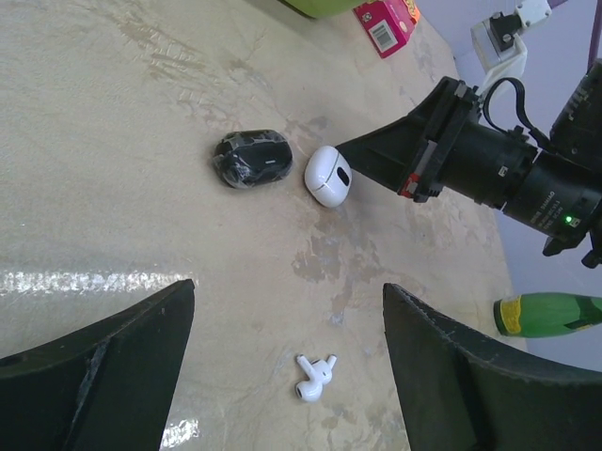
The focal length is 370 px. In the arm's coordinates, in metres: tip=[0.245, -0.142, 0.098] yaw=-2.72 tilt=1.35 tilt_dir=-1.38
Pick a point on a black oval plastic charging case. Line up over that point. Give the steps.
Black oval plastic charging case: at (251, 159)
Spot straight below the gripper: (179, 316)
Gap right in the picture ≈ 0.023 m
Gap up in the picture ≈ 0.103 m
Picture right, in the arm's axes = (cos(yaw), sin(yaw)) = (cos(-2.72), sin(-2.72)) = (-0.912, -0.409)
Picture up, in the arm's axes = (-sin(yaw), cos(yaw)) = (0.409, -0.912)
Move = gap right × picture right + gap up × picture up = 0.023 × (-0.912, -0.409) + 0.103 × (0.409, -0.912) = (0.021, -0.103) m
Goal = tip + move = (0.245, -0.142) + (0.021, -0.103) = (0.266, -0.245) m
Distance to move = √(0.021² + (-0.103)²) = 0.105 m
Lined up before the move (within 0.02 m)? 0.105 ≥ 0.02, so no
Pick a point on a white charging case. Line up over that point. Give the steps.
White charging case: at (326, 171)
Spot straight below the gripper: (179, 316)
Gap right in the picture ≈ 0.100 m
Gap up in the picture ≈ 0.128 m
Picture right, in the arm's axes = (cos(yaw), sin(yaw)) = (cos(-2.72), sin(-2.72)) = (-0.912, -0.409)
Picture up, in the arm's axes = (-sin(yaw), cos(yaw)) = (0.409, -0.912)
Move = gap right × picture right + gap up × picture up = 0.100 × (-0.912, -0.409) + 0.128 × (0.409, -0.912) = (-0.039, -0.158) m
Goal = tip + move = (0.245, -0.142) + (-0.039, -0.158) = (0.206, -0.300) m
Distance to move = √((-0.039)² + (-0.158)²) = 0.163 m
Lined up before the move (within 0.02 m)? 0.163 ≥ 0.02, so no
